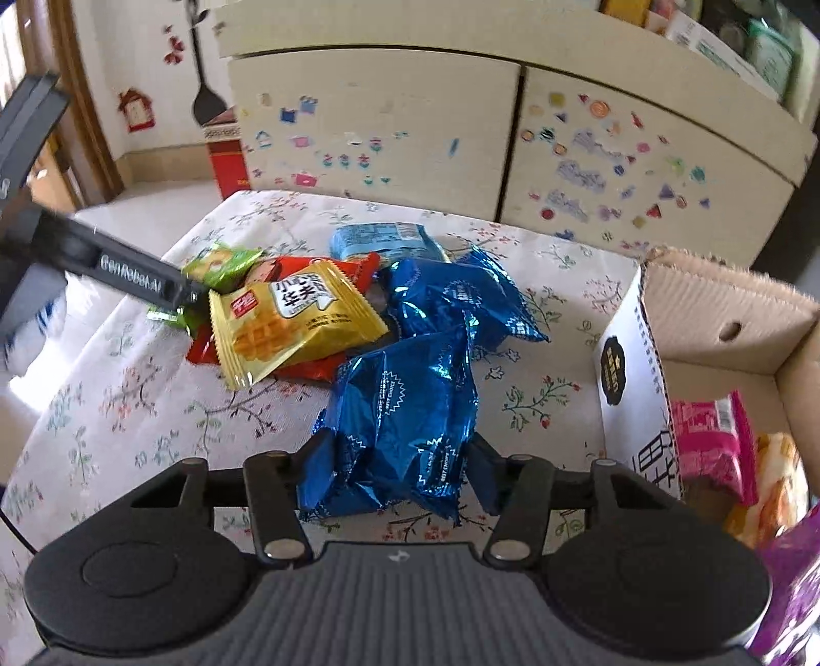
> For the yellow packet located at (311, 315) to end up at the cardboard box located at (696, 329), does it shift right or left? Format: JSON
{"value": "right"}
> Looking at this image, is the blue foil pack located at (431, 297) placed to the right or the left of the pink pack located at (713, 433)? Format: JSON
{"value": "left"}
